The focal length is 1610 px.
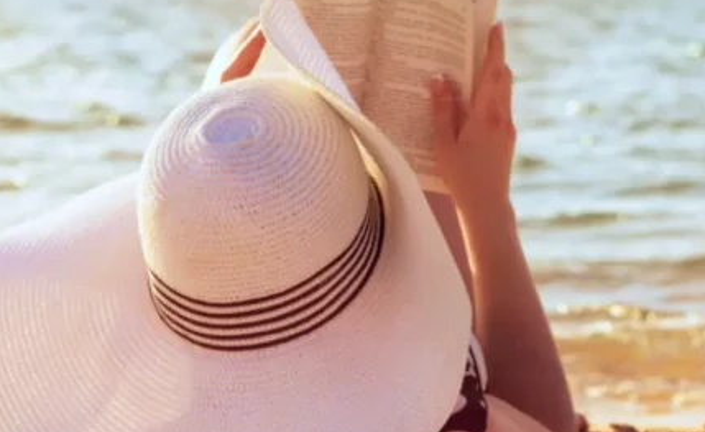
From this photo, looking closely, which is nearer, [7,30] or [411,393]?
[411,393]

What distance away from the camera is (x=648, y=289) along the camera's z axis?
23.4 ft

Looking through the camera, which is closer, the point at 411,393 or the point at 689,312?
the point at 411,393

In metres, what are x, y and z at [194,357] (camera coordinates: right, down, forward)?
(-0.26, 0.23, 2.64)

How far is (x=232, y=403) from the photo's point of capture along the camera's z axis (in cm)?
261

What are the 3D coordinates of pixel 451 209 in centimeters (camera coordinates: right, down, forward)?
(20, -1, 329)

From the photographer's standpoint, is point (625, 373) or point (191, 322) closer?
point (191, 322)

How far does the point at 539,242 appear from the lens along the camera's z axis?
8366mm

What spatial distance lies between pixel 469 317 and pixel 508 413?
0.36 m

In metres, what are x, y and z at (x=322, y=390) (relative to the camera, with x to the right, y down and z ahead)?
(-0.05, 0.28, 2.62)

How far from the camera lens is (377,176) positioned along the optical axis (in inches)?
110

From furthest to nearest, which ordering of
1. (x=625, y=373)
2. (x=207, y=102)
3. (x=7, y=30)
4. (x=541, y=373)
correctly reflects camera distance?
(x=7, y=30)
(x=625, y=373)
(x=541, y=373)
(x=207, y=102)

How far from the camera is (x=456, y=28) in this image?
125 inches

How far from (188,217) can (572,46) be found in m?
20.7

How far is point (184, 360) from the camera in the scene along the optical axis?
2.64 meters

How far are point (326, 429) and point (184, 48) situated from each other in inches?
803

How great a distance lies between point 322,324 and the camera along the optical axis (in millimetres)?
2629

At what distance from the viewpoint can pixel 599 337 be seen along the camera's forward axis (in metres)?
6.09

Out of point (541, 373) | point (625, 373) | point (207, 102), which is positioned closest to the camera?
point (207, 102)

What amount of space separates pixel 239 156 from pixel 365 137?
0.84ft

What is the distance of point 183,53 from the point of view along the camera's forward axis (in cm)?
2179

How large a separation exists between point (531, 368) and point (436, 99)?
1.82ft

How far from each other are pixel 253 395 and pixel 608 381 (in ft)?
10.2
